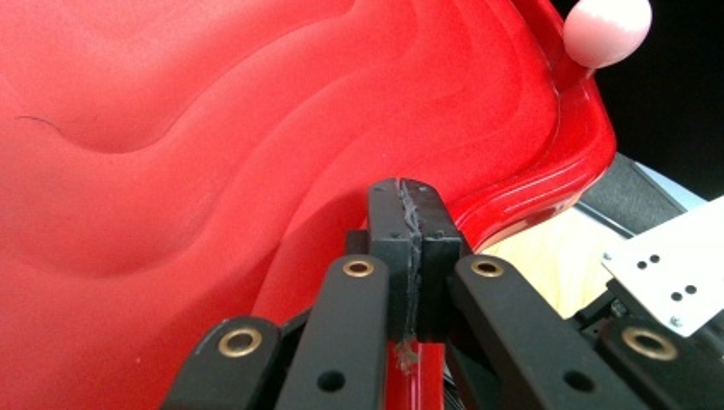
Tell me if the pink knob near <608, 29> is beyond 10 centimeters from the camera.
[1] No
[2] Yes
2
